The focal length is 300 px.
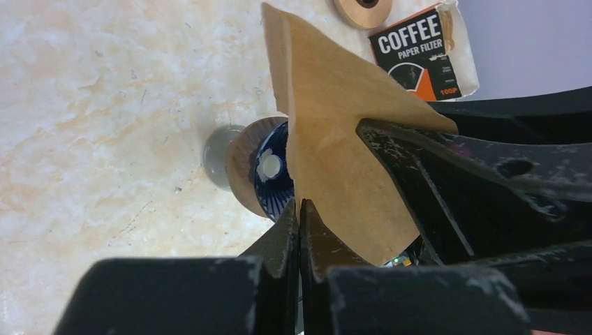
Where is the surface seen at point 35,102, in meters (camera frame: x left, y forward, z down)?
(0.273, 0.307, -0.067)

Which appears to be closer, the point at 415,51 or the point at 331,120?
the point at 331,120

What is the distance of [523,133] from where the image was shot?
0.346 ft

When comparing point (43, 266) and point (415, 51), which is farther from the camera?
point (415, 51)

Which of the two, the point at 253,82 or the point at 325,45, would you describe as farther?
the point at 253,82

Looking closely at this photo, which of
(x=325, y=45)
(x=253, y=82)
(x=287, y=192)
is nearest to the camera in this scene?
(x=325, y=45)

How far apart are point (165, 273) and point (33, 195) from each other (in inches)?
15.21

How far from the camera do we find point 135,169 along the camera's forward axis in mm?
358

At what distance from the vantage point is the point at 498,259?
0.11 m

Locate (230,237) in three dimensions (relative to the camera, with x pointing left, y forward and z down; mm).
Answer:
(99, 427, 99)

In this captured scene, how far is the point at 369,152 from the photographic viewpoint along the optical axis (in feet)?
0.52

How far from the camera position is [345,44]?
49.5cm

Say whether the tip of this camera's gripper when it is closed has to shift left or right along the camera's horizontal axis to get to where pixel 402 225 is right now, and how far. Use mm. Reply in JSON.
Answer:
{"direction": "right", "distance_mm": 55}

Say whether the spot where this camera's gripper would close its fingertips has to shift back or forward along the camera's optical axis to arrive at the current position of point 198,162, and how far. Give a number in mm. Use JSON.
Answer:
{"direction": "forward", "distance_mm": 245}

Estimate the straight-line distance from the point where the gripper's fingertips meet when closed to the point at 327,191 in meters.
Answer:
0.02

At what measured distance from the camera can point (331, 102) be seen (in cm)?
14.3

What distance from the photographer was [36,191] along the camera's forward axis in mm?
314

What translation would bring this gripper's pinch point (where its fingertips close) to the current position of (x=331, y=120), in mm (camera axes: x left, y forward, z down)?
(-16, 2, -43)

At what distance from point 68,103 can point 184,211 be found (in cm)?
17.5

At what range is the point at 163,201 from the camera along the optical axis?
37.8 cm

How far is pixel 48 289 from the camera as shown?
0.33 m

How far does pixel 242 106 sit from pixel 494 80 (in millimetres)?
559

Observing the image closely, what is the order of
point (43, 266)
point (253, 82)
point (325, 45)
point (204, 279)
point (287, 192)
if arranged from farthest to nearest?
point (253, 82) > point (43, 266) > point (287, 192) > point (325, 45) > point (204, 279)

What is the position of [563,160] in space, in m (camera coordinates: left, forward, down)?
(-0.072, 0.081, -0.002)

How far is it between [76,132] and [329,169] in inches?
12.20

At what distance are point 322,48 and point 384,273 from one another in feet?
0.35

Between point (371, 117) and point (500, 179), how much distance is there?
2.57 inches
